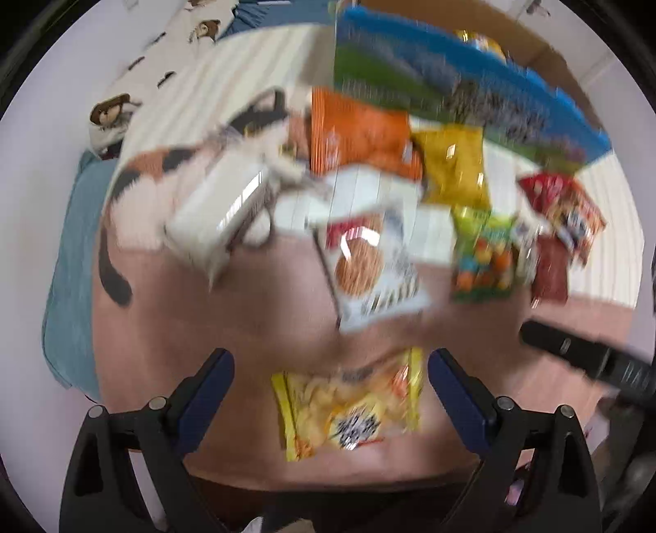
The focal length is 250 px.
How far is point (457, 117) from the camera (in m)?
0.178
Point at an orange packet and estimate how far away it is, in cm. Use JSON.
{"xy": [351, 130], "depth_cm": 17.2}
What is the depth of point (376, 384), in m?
0.180
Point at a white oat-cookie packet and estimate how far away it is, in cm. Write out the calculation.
Position in the image: (370, 269)
Opposite edges: (355, 213), (385, 318)
Apparent size = sqrt((385 - 355)^2 + (318 - 213)^2) = 109 px
Real size: about 7.9 cm
Distance = focal length * real size / apparent size = 250 * 7.9 / 109 = 18.1 cm
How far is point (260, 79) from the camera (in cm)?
18.8
